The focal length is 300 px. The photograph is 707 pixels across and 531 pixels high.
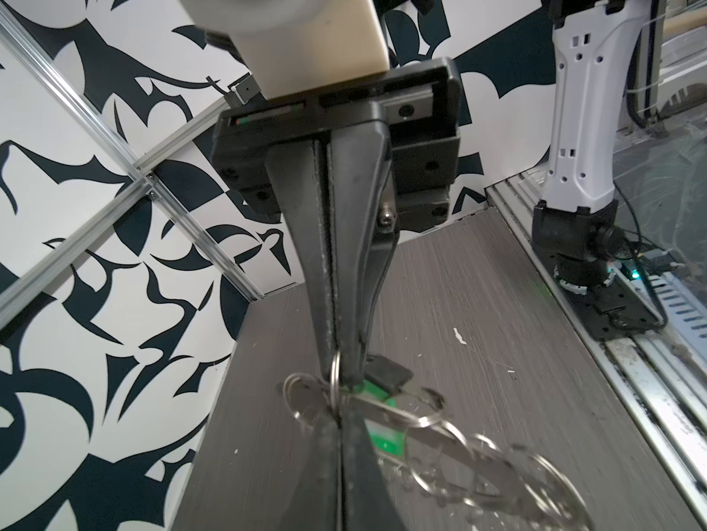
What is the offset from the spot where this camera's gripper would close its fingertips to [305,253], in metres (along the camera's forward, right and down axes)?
(0.004, -0.010, -0.051)

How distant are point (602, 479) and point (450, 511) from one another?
0.529 ft

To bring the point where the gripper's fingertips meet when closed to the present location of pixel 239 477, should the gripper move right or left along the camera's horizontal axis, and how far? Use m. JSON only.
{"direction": "left", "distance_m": 0.195}

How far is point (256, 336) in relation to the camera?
770 mm

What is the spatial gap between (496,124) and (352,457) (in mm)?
720

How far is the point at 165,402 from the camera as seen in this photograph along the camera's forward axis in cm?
60.8

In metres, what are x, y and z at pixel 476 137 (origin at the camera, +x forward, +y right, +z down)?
(0.656, 0.267, -0.262)

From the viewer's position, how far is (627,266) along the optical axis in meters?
0.47

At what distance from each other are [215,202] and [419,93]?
759 millimetres

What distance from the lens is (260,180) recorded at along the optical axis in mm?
122

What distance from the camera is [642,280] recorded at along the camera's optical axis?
1.349ft

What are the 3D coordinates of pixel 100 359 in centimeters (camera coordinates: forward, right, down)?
(52.6, -46.7, 16.2)

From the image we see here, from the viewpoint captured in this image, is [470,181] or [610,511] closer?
[610,511]

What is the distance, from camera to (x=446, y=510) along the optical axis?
1.215 ft

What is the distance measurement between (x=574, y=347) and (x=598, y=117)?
0.892 ft

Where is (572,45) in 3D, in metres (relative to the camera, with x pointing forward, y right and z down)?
(0.313, 0.227, -0.214)

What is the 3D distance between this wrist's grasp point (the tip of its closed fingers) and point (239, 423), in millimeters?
610

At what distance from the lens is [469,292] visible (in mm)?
558

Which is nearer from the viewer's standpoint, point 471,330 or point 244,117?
point 244,117

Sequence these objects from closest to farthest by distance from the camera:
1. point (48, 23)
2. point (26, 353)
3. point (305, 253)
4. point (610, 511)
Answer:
point (305, 253) < point (610, 511) < point (26, 353) < point (48, 23)

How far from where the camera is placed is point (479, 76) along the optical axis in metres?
0.58

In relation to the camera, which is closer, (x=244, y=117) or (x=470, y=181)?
(x=244, y=117)

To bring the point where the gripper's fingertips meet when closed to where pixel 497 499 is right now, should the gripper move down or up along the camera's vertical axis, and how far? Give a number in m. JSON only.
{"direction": "down", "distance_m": 0.201}

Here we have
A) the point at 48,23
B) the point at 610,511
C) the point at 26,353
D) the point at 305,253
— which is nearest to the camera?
the point at 305,253

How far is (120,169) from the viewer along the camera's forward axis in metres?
0.66

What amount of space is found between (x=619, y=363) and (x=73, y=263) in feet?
2.86

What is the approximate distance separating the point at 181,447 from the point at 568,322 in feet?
2.44
